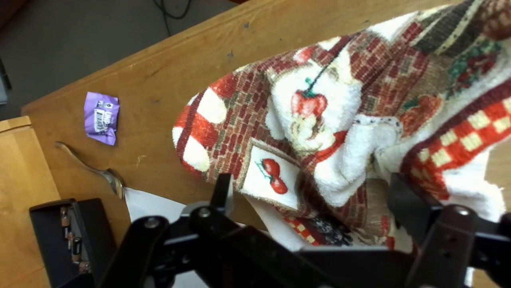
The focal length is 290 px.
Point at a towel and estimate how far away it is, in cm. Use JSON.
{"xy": [377, 103], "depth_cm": 17.6}
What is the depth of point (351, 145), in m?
0.189
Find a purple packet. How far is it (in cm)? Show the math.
Position in the image: (102, 106)
Edge pixels: (97, 140), (103, 94)
Apparent size = sqrt((103 - 97)^2 + (140 - 94)^2) = 46 px
Physical size ≈ 6.8 cm
Depth = focal length * physical size / apparent size = 290 * 6.8 / 46 = 42.9 cm
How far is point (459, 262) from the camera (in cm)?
8.0
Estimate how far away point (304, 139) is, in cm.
20.2
